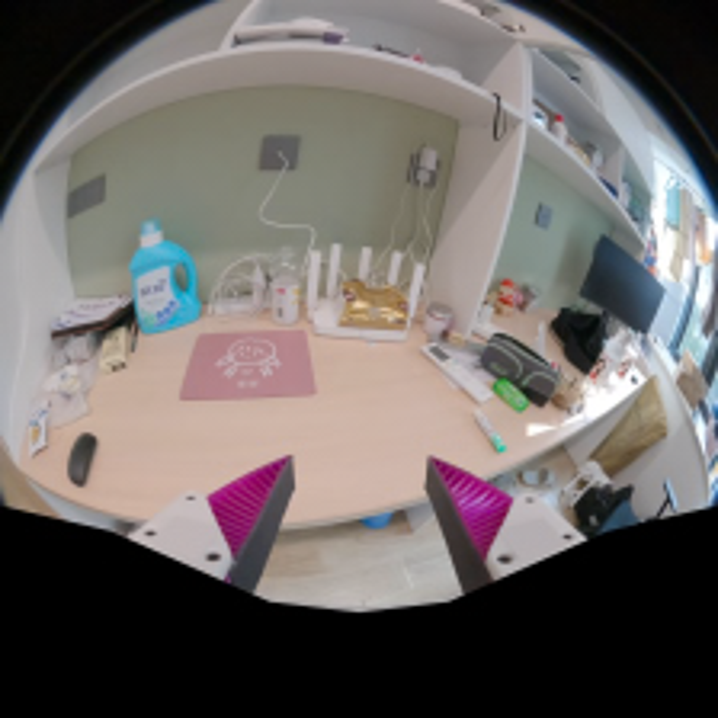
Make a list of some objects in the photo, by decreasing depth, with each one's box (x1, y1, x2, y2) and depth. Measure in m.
- white wifi router: [308, 244, 426, 343], 0.682 m
- glass jar: [423, 301, 452, 340], 0.680 m
- gold tissue pack: [340, 279, 407, 330], 0.625 m
- clear plastic bottle: [269, 247, 301, 324], 0.584 m
- white keyboard: [423, 343, 494, 404], 0.574 m
- black pencil case: [481, 333, 558, 407], 0.571 m
- green plastic case: [494, 378, 529, 413], 0.555 m
- pink mouse pad: [180, 330, 317, 401], 0.540 m
- blue detergent bottle: [128, 218, 202, 333], 0.531 m
- white and green tube: [474, 410, 506, 452], 0.474 m

